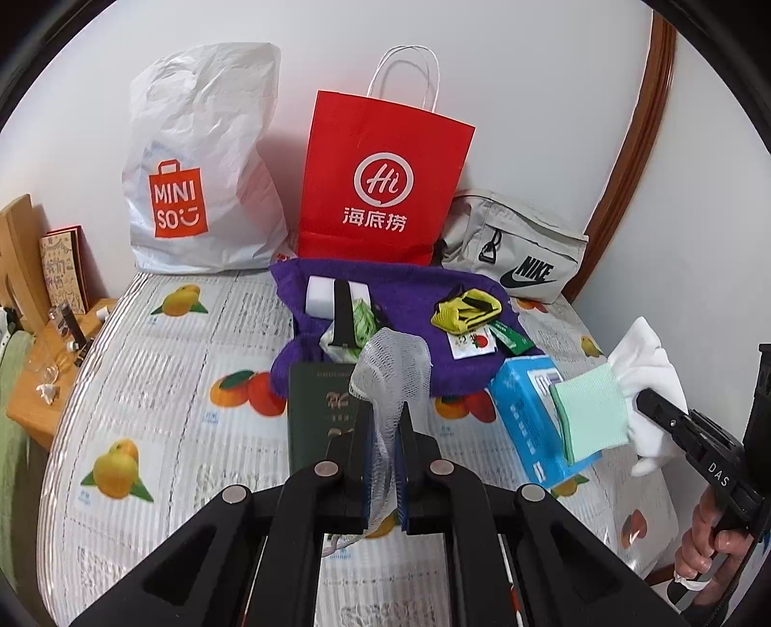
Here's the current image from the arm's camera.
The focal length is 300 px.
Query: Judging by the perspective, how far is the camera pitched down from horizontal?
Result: 39°
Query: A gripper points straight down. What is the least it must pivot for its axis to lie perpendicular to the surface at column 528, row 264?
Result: 73°
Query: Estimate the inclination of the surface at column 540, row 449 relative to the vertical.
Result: 3°
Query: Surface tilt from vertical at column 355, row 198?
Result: 1°
